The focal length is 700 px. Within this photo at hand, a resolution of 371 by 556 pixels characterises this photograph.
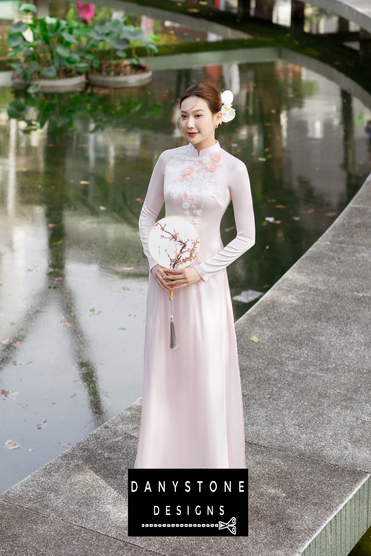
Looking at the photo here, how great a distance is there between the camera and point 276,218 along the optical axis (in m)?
8.76

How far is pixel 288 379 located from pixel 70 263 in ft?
10.6

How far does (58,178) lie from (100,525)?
6987 mm

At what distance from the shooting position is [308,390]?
4941 mm

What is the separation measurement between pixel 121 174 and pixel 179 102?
4.47 meters

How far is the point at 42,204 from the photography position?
908 centimetres

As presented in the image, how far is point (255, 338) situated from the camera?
563cm

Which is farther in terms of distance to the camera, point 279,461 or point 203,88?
point 279,461

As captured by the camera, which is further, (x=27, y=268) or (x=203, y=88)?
(x=27, y=268)

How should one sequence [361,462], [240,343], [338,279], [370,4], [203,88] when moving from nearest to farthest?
[203,88]
[361,462]
[240,343]
[338,279]
[370,4]

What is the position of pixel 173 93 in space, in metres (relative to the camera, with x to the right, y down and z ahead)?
(-0.24, -3.86, 14.69)

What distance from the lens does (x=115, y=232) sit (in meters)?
8.24

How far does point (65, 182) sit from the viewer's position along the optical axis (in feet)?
32.2

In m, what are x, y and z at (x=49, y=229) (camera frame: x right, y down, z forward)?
(-1.61, -0.58, 8.34)

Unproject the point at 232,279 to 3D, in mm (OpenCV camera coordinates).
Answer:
(491, 12, 7309)

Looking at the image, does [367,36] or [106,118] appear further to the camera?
[367,36]

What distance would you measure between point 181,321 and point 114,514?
1.11 m

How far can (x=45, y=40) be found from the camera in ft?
46.4

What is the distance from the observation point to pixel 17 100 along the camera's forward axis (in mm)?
13867

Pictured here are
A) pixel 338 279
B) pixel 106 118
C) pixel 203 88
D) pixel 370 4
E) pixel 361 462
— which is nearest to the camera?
pixel 203 88

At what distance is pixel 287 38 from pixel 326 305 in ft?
50.2

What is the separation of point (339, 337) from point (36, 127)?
325 inches

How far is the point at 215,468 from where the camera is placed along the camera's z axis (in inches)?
146
